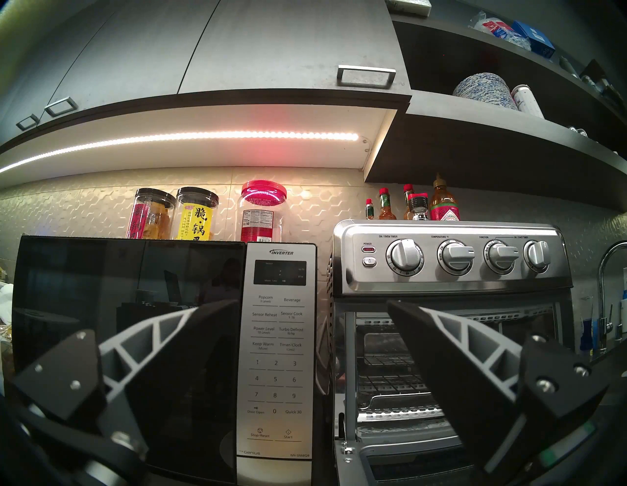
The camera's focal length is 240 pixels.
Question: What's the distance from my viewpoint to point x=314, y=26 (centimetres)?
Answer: I'd estimate 47.6 cm.

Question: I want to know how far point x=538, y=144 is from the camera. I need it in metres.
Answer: Around 0.496 m.

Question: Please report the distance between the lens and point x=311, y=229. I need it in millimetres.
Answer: Its depth is about 712 mm.

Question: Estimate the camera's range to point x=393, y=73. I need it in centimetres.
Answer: Close to 41.4 cm.

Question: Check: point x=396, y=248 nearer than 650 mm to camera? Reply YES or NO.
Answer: YES

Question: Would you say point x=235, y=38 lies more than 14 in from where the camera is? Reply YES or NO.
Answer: YES

